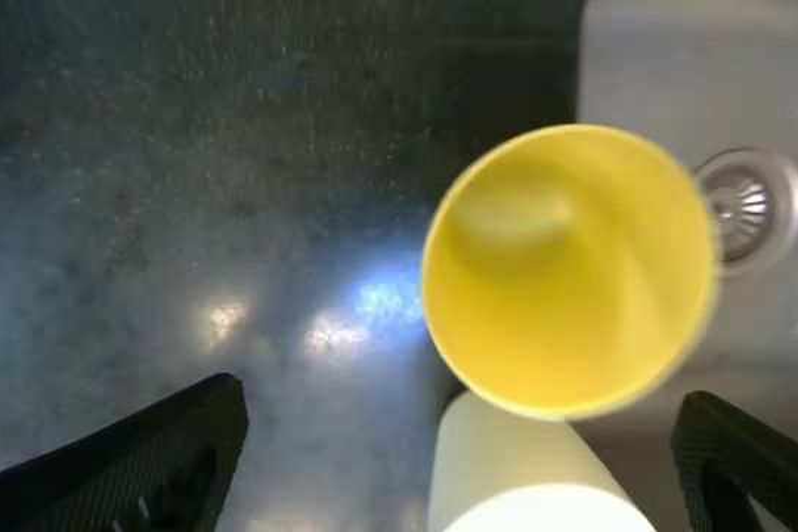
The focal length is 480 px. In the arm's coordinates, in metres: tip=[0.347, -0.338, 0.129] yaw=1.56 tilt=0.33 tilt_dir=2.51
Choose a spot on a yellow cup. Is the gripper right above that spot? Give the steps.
Yellow cup: at (569, 250)
Spot straight below the gripper: (402, 302)
Error right in the image ~ 0.064 m
Error up in the image ~ 0.024 m
Image right, in the arm's axes = (cos(yaw), sin(yaw)) = (cos(1.56), sin(1.56)) = (0.011, 1.000)
Image up, in the arm's axes = (-sin(yaw), cos(yaw)) = (-1.000, 0.011)
Move = error right * image right + error up * image up = 0.064 * (0.011, 1.000) + 0.024 * (-1.000, 0.011) = (-0.023, 0.064) m
New position = tip + move = (0.347, -0.338) + (-0.023, 0.064) = (0.324, -0.274) m
Distance to move = sqrt((-0.023)**2 + 0.064**2) = 0.068 m
Lined up (within 0.02 m)? 0.068 >= 0.02, so no
